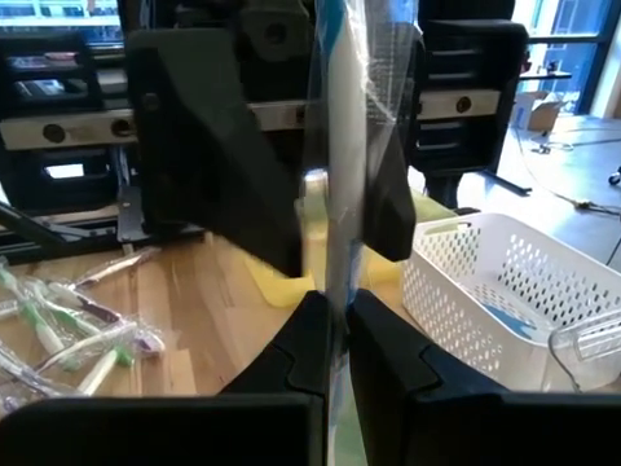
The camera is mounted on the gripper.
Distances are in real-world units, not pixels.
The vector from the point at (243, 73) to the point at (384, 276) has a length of 381 millimeters.
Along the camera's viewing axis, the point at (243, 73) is 142 millimeters out.
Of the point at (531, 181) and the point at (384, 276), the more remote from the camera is the point at (531, 181).
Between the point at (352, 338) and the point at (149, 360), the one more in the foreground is the point at (352, 338).
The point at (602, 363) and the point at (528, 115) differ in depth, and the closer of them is the point at (602, 363).
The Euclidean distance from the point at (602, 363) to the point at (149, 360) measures 378 millimeters.
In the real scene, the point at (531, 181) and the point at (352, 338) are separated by 3412 millimeters, point to point.
